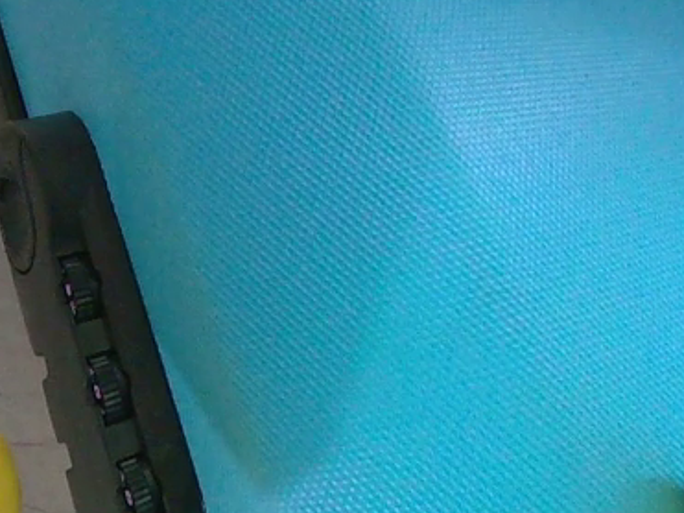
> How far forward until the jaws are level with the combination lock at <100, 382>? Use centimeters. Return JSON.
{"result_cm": 1.2}
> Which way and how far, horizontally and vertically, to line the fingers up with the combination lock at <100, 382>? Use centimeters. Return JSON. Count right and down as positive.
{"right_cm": -3.5, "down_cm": -0.5}
